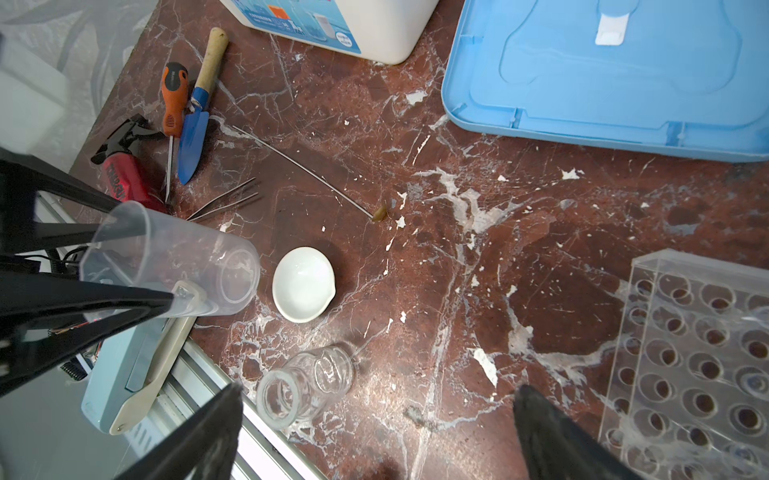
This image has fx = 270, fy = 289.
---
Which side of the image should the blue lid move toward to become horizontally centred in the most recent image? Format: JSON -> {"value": "left"}
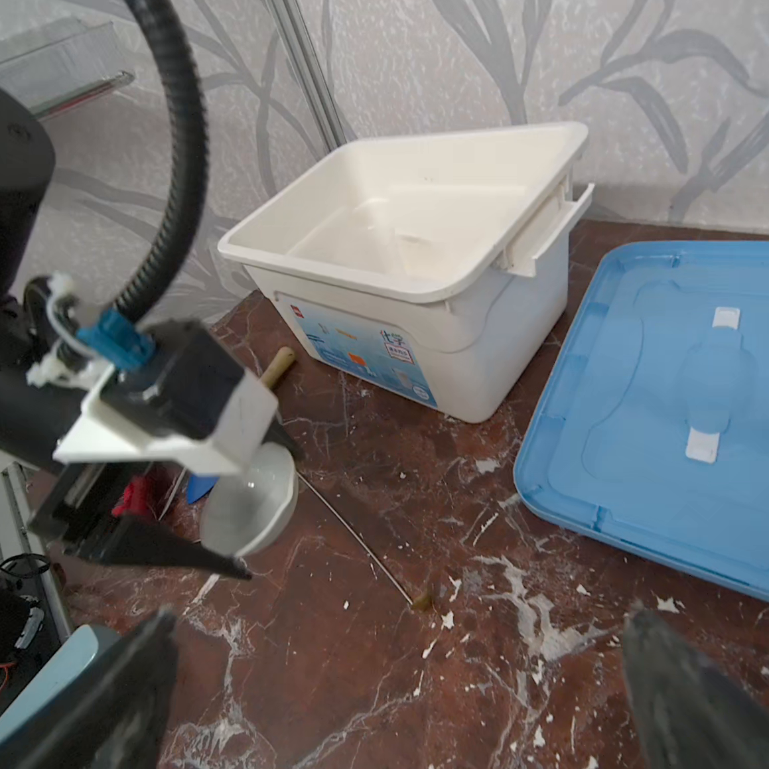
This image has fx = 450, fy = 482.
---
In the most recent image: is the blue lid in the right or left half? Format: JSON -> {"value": "right"}
